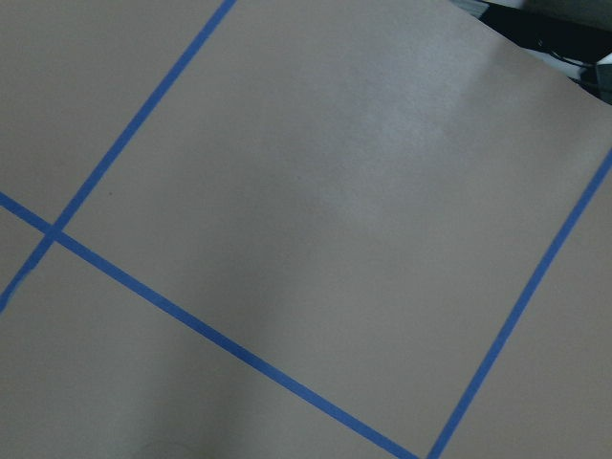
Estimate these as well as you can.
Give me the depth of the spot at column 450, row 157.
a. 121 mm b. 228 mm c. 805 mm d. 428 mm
d

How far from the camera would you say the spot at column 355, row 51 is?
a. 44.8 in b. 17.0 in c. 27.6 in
b

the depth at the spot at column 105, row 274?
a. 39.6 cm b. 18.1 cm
a

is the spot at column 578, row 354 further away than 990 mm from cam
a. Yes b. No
b

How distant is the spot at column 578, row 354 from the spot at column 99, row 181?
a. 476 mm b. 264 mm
a

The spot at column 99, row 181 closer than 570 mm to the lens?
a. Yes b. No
a

